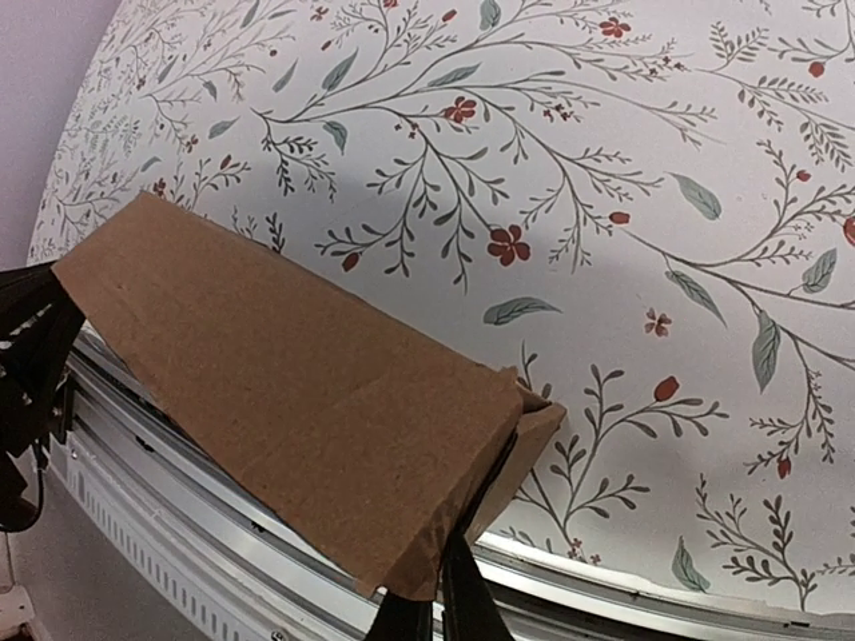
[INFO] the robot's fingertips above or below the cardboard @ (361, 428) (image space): below
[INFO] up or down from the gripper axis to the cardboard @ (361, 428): up
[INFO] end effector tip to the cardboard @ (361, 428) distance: 34 millimeters
